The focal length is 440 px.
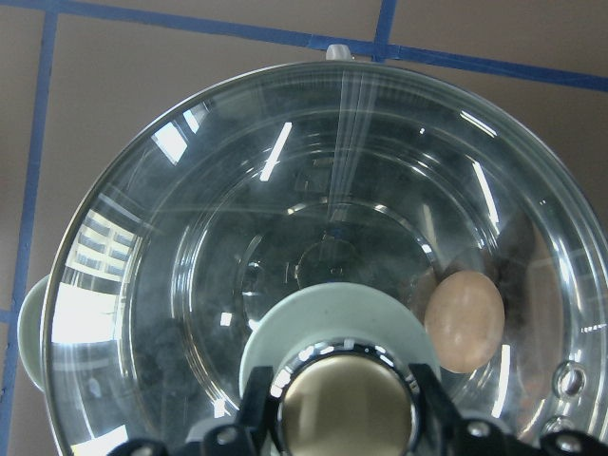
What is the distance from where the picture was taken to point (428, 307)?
255mm

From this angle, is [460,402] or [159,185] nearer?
[159,185]

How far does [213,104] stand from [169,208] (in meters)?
0.056

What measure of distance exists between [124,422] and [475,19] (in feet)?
1.068

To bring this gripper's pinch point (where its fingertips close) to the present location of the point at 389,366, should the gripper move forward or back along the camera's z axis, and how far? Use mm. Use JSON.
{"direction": "back", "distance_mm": 31}

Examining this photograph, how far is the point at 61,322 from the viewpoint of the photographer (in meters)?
0.184

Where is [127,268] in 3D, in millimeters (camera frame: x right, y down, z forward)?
(-85, 20, 205)

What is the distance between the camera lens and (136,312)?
211mm

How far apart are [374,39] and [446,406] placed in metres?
0.261

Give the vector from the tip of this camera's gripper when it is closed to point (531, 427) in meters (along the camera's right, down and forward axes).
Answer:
(0.095, 0.037, 0.050)

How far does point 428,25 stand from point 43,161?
11.78 inches

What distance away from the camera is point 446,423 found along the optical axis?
0.386 feet

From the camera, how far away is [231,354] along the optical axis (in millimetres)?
270

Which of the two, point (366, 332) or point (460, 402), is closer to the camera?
point (366, 332)

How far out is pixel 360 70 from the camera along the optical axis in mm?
186

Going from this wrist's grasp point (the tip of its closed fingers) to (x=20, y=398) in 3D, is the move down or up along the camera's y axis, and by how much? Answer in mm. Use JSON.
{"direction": "down", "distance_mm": 75}

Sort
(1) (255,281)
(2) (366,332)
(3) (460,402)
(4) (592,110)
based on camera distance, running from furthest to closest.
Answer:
(4) (592,110), (1) (255,281), (3) (460,402), (2) (366,332)

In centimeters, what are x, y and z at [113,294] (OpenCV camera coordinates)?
(-9.0, 3.2, 20.2)

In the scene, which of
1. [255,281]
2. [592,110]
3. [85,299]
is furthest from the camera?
[592,110]

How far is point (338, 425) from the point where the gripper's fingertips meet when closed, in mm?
36

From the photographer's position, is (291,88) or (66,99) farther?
(66,99)

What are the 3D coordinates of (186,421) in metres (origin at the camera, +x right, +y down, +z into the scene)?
(-0.063, 0.100, 0.224)

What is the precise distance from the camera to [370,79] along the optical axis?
0.623 feet

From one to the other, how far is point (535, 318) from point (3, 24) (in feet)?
1.339

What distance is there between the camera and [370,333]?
0.145 meters

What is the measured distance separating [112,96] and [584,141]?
0.340 m

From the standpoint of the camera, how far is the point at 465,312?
0.806ft
